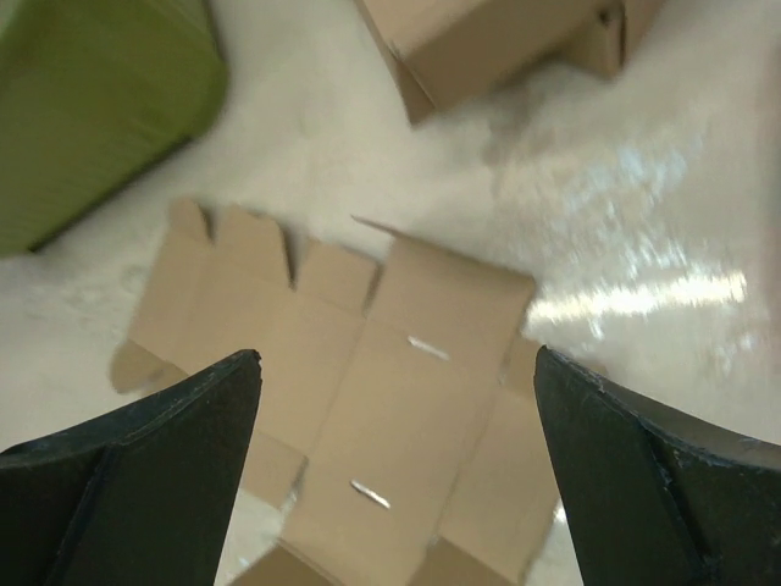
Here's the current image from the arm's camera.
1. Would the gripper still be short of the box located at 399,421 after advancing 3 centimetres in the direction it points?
yep
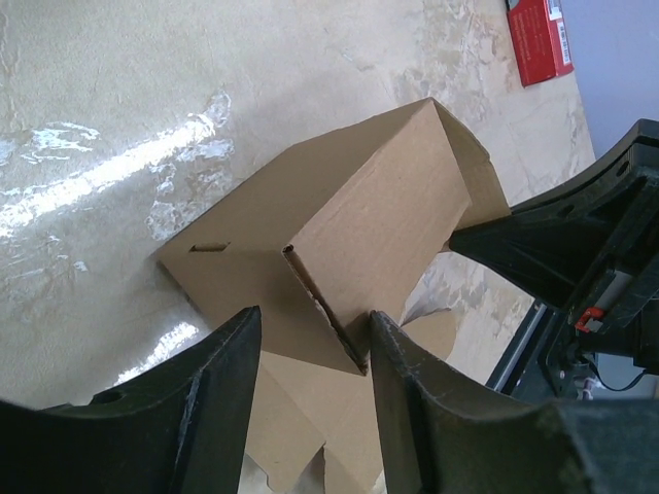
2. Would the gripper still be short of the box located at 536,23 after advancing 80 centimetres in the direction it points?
nope
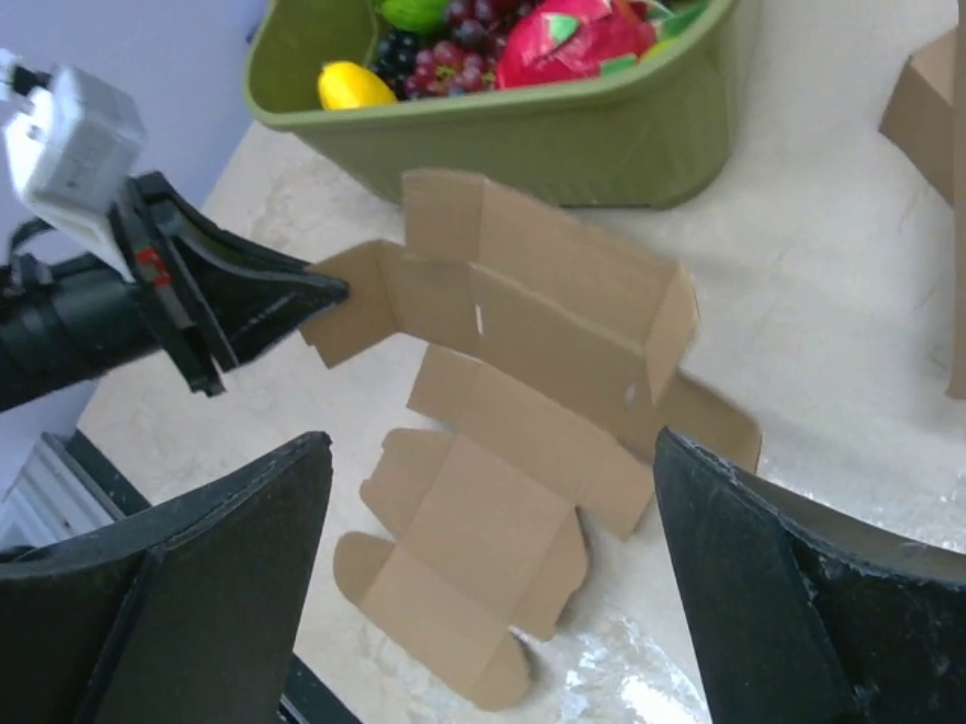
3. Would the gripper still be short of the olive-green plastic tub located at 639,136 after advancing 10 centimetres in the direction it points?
yep
